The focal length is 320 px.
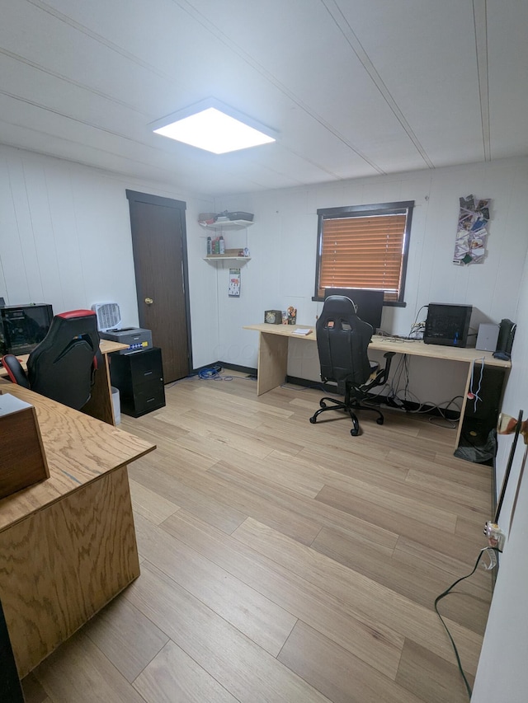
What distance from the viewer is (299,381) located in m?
4.16

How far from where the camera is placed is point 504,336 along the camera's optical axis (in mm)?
2611

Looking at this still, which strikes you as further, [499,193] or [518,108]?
[499,193]

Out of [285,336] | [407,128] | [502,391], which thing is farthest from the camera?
[285,336]

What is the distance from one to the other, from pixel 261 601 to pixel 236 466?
1.02 meters

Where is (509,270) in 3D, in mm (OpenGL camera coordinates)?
(2122, 699, -2744)

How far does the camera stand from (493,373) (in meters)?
2.46

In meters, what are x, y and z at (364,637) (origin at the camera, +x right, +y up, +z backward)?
(0.41, -1.18, -1.30)

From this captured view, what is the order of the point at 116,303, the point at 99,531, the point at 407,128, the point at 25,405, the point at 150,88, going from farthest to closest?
the point at 116,303 → the point at 407,128 → the point at 150,88 → the point at 99,531 → the point at 25,405

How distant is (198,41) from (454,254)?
2.65m

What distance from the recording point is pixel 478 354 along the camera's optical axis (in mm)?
2635

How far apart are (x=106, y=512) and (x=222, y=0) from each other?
196cm

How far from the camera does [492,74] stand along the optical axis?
1.47 metres

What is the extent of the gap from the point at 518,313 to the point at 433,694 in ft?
8.34

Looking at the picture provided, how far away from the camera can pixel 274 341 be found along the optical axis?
389cm

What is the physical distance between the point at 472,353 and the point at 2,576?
3182mm

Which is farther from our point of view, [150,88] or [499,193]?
[499,193]

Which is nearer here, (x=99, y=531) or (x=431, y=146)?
(x=99, y=531)

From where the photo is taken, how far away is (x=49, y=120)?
2.03 meters

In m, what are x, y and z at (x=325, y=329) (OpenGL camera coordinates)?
(0.54, 0.20, -2.78)

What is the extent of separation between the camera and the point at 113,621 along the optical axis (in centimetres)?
134

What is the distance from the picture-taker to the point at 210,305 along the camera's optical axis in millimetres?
4559

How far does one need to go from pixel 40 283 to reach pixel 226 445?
218cm
